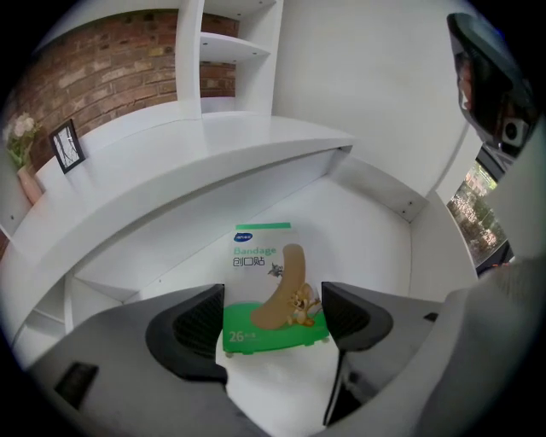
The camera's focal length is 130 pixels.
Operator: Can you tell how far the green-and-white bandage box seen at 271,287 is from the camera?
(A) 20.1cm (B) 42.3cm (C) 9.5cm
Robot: C
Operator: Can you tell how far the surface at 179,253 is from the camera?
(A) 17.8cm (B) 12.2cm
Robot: B
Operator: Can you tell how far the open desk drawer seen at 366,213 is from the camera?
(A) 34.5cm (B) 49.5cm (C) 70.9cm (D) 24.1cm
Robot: D
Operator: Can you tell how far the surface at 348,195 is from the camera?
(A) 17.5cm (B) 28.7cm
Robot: B
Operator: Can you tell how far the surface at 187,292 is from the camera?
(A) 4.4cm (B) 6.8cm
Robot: B
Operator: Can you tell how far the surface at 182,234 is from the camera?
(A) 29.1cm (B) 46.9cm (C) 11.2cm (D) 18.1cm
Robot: C
